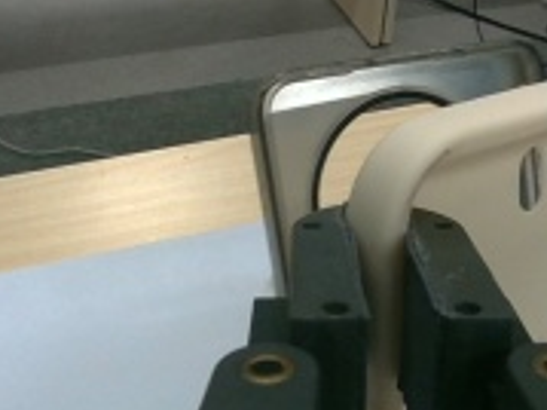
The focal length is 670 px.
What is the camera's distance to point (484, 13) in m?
1.881

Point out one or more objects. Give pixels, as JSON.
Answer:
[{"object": "dark ring", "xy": [389, 105]}]

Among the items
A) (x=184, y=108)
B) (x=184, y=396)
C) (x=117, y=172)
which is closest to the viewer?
(x=184, y=396)

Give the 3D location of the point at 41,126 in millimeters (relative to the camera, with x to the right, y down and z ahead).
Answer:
(-526, -177, 1553)

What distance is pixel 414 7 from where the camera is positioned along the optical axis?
1917mm

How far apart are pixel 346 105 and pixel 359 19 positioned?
173.8cm

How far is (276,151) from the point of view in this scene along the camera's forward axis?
15.3 cm

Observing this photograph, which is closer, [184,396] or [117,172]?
[184,396]

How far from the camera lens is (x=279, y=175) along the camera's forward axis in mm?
154

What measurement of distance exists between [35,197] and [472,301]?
0.329m

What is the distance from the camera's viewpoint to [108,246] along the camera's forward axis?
0.341 m

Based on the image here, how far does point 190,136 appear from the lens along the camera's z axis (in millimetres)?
1520

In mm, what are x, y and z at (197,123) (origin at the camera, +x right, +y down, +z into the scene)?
(-172, -186, 1552)

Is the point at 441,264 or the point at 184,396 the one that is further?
the point at 184,396

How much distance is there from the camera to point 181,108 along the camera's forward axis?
1.594 meters

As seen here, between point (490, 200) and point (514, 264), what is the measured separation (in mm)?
27

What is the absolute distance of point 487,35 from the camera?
5.902ft

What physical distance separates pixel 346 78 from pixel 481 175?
0.044 meters
